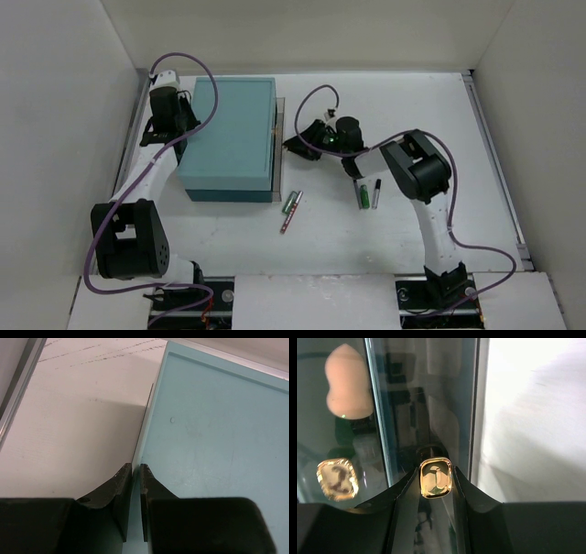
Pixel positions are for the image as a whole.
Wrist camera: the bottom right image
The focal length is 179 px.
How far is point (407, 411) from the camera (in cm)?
15.2
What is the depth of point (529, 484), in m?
0.102
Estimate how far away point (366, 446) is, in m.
0.161
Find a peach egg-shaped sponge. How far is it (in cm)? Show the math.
Pixel: (347, 381)
Edges: (328, 384), (368, 378)
Apparent span = √((368 − 328)² + (384 − 378)²) = 40 px
True span ≈ 3.2 cm
Depth = focal length × true span ÷ apparent span = 179 × 3.2 ÷ 40 = 14.3 cm
